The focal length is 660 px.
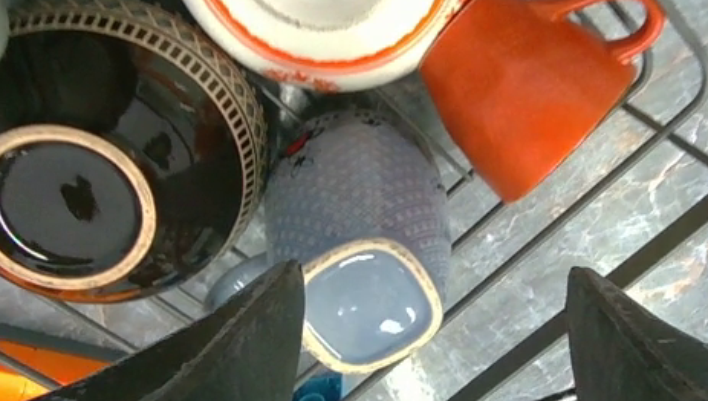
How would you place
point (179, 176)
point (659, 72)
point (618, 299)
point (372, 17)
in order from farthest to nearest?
1. point (659, 72)
2. point (179, 176)
3. point (372, 17)
4. point (618, 299)

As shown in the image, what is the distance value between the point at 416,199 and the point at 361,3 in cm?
6.6

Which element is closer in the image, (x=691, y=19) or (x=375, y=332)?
(x=375, y=332)

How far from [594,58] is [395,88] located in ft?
0.325

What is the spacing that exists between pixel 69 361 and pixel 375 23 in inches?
8.73

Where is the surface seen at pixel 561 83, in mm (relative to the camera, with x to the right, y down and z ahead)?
(64, -36, 196)

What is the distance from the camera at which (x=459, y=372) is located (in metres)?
0.347

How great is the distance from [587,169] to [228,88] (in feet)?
0.541

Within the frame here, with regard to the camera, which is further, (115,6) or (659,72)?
(659,72)

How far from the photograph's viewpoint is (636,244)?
1.032ft

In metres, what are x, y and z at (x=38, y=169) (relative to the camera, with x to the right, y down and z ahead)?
(-0.089, -0.009, 0.202)

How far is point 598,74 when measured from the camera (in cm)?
19.5

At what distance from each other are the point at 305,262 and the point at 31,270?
0.083m

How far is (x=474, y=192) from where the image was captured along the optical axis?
0.301 m

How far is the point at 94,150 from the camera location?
0.201 metres

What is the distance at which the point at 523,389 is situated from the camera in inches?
13.92

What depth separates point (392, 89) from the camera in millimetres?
279

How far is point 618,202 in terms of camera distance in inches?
11.96

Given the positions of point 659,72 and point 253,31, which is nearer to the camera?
point 253,31

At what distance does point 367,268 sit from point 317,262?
0.014 meters

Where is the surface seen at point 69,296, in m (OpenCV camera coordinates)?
(-0.090, 0.030, 0.225)

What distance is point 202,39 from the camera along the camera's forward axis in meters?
0.238

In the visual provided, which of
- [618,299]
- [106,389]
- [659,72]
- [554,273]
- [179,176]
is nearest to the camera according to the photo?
[106,389]
